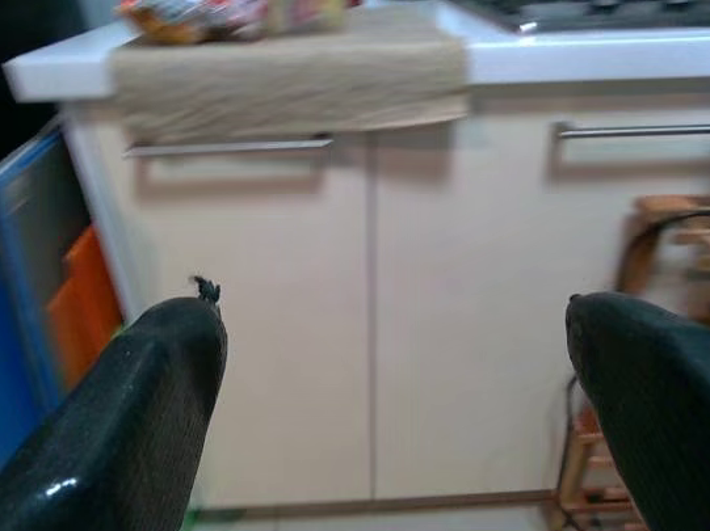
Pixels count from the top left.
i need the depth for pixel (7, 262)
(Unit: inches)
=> approximately 18.8 in
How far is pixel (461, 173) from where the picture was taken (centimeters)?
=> approximately 56.3 cm
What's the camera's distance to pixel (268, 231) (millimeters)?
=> approximately 592 mm
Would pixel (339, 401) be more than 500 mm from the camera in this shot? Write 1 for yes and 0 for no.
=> 1
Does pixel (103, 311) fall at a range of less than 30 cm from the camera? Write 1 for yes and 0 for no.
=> 0
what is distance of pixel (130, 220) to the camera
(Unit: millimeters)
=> approximately 575 mm
